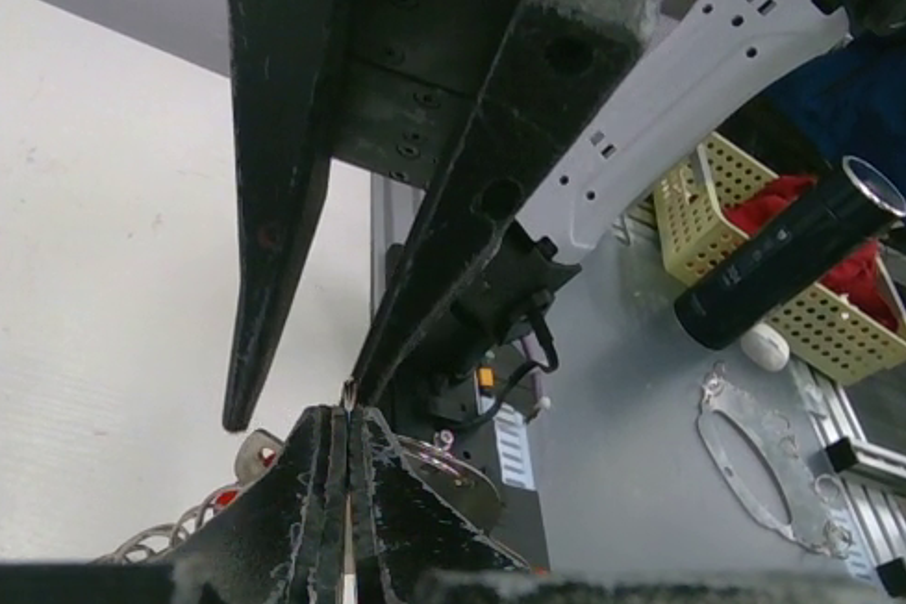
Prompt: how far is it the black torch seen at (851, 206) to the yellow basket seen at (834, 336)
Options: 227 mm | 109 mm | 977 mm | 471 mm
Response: 227 mm

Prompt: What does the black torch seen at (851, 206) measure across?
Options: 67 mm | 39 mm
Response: 67 mm

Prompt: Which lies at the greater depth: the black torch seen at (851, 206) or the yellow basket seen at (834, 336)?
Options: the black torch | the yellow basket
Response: the yellow basket

